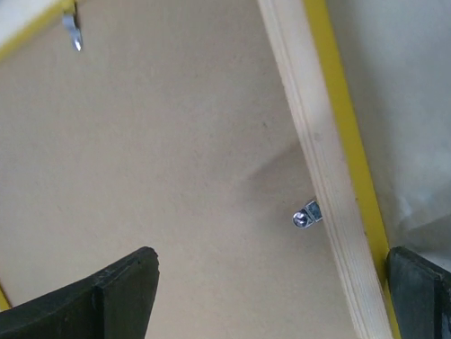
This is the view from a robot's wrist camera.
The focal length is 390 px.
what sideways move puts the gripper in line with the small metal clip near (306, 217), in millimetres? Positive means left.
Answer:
-15
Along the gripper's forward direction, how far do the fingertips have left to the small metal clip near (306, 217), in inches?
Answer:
0.8
